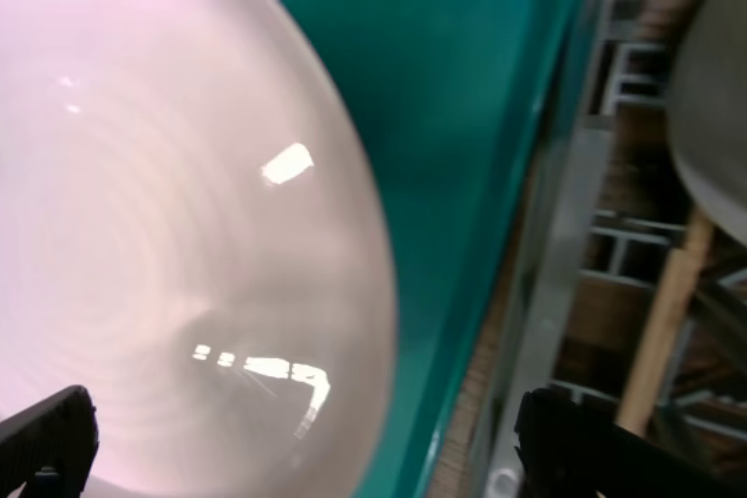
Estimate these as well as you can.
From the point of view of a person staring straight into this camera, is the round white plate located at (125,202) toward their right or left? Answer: right
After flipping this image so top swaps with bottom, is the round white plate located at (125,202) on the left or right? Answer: left
